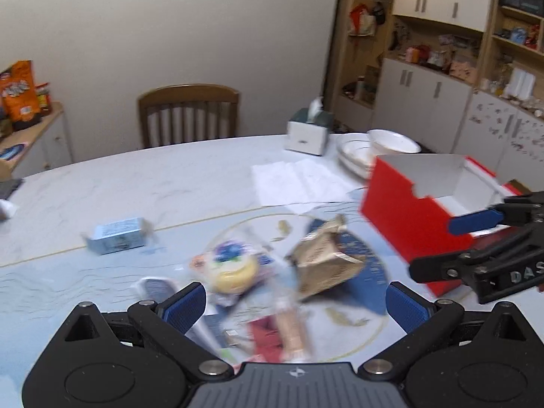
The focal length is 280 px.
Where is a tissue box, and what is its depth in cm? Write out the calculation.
Location: (306, 137)
Opposite edges: (287, 126), (328, 134)
Apparent size = sqrt((328 - 287)^2 + (134 - 126)^2) = 42 px
Real size ≈ 9.4 cm
Distance from the camera = focal length * real size / apparent size = 280 * 9.4 / 42 = 62.7 cm
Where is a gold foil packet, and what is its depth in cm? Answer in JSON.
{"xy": [318, 259], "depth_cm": 30.5}
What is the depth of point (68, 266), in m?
0.287
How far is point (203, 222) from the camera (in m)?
0.405
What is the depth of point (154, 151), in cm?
57.2
